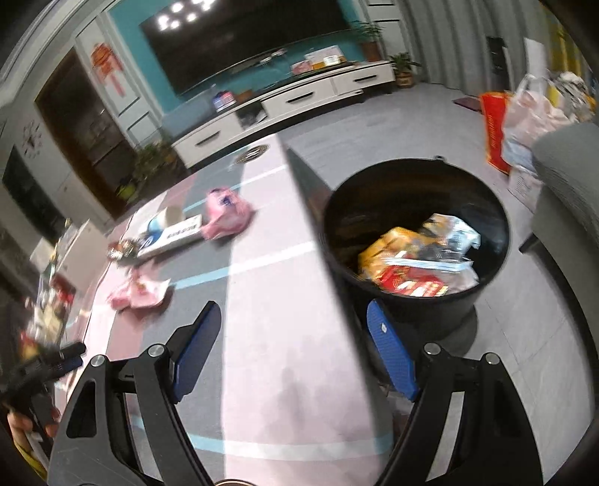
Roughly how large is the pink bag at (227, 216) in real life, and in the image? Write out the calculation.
Actual size ≈ 6.5 cm
Opposite edges: (224, 236), (232, 191)
Apparent size = √((232 - 224)² + (236 - 191)²) = 46 px
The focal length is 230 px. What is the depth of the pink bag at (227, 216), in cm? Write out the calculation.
Depth = focal length · actual size / apparent size = 230 · 6.5 / 46 = 32.5 cm
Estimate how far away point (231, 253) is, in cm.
30.7
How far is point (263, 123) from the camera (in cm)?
172.3
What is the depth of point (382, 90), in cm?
173.8
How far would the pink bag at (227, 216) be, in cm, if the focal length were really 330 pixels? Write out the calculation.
Depth = focal length · actual size / apparent size = 330 · 6.5 / 46 = 46.6 cm
